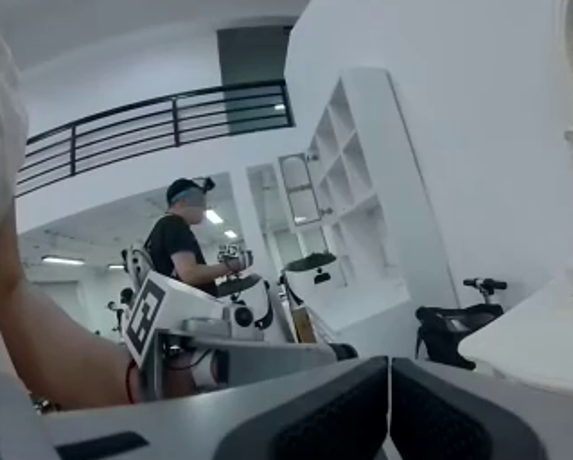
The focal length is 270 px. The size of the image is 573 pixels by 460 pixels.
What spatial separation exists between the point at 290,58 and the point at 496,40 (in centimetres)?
322.2

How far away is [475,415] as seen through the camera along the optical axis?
0.171 ft

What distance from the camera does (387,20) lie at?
111.1 centimetres

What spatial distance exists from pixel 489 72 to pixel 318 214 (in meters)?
1.559

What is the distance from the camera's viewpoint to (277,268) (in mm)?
3436

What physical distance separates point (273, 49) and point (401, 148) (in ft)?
12.508

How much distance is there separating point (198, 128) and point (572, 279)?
406.2cm

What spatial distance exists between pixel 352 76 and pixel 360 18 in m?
0.554

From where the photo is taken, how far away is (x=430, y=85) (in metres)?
0.926

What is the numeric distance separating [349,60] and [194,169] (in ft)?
7.899

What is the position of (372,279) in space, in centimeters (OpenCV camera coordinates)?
(55.3, 33.3, 172.9)

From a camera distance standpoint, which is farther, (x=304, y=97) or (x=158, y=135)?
(x=158, y=135)

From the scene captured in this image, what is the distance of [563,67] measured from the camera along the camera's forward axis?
0.356 metres

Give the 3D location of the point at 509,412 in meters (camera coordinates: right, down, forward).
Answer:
(0.055, 0.052, 0.048)

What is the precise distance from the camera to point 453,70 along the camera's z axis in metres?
0.775

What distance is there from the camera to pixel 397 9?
3.294ft

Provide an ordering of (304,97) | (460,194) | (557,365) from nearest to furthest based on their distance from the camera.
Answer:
(557,365), (460,194), (304,97)

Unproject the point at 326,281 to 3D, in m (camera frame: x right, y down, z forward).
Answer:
(0.354, 0.483, 2.556)

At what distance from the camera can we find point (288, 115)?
12.331 ft

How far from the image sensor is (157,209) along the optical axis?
4.484 meters

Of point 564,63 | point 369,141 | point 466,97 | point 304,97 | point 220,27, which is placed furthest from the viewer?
point 220,27

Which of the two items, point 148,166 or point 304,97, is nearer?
point 304,97

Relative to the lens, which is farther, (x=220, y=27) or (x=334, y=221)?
(x=220, y=27)
